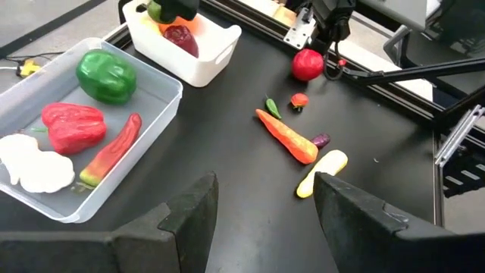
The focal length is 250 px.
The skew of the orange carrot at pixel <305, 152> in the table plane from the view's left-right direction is 43 degrees.
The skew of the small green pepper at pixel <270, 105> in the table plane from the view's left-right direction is 68 degrees.
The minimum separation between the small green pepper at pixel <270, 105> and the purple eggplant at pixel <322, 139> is 7.5 cm.
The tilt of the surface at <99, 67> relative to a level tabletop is 12 degrees.
